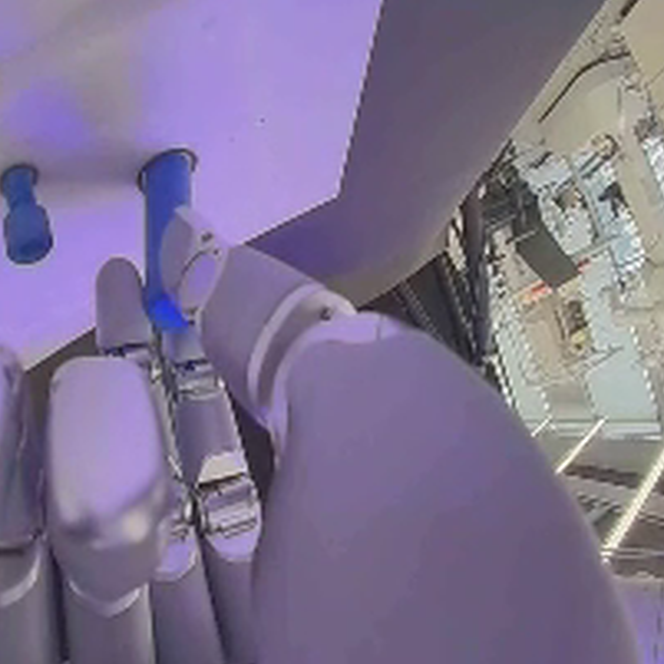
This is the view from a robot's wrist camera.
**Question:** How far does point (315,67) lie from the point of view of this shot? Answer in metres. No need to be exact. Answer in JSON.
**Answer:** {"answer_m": 0.15}

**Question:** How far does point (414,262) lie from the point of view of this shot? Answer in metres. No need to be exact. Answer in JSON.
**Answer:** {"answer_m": 0.59}

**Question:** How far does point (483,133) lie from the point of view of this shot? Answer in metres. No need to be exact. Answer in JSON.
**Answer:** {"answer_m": 0.30}

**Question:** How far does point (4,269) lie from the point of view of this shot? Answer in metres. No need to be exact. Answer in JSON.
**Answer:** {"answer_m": 0.13}

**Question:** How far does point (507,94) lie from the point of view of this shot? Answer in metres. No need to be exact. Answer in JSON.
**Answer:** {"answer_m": 0.25}

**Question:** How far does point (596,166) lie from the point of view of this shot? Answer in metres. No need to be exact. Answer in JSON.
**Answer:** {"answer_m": 2.79}

